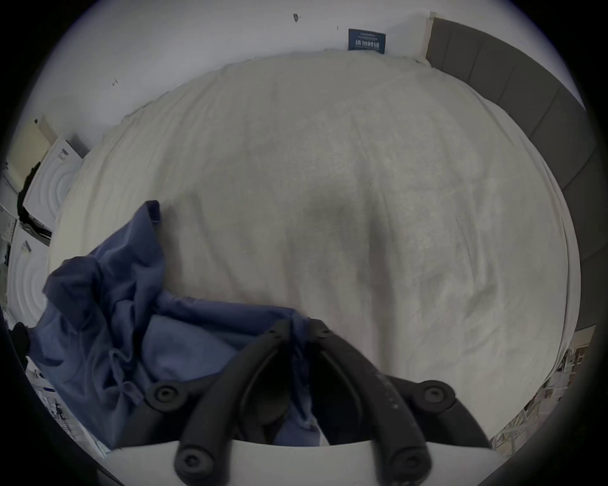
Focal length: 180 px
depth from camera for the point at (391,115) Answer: Depth: 17.7 cm.
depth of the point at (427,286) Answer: About 11.4 cm from the camera.
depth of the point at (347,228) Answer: Somewhere near 13.3 cm.
